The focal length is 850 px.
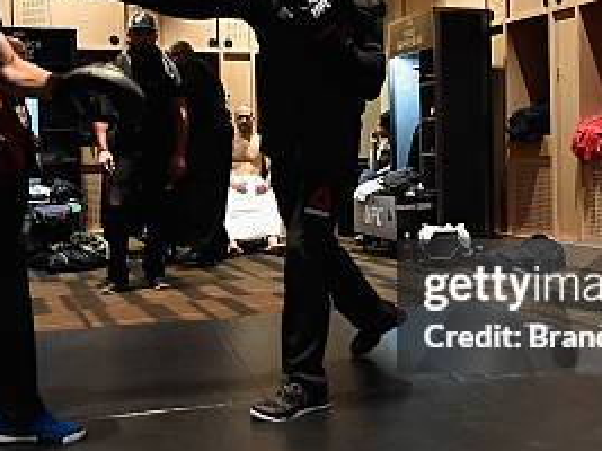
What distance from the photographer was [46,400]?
251cm

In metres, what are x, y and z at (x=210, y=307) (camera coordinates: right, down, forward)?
(-0.45, 0.40, 4.21)

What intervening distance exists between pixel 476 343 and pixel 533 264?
213cm

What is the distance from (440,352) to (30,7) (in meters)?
5.67

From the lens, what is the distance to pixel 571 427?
2238 mm

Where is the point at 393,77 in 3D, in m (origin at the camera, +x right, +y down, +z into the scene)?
(0.83, -1.33, 7.54)

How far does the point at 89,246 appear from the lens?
5909 millimetres

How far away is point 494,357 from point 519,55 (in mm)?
4421

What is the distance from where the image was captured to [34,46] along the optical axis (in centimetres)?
720

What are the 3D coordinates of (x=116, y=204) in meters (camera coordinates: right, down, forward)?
(-1.05, -0.13, 4.79)

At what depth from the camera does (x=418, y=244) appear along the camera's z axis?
619 centimetres

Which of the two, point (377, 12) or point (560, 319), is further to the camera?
point (560, 319)

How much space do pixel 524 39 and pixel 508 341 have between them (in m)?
4.22

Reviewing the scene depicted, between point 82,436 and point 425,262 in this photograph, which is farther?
point 425,262

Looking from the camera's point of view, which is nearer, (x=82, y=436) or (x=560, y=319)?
(x=82, y=436)

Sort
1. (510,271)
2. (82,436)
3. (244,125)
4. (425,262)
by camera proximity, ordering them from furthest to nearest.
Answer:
1. (244,125)
2. (425,262)
3. (510,271)
4. (82,436)

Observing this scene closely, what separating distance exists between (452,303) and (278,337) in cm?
84

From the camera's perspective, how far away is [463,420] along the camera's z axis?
2.28m

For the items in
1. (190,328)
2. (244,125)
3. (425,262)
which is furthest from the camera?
(244,125)

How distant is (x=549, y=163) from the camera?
643 cm

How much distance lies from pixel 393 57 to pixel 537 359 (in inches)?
197

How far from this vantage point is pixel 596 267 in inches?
219

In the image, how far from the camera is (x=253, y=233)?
6809 mm
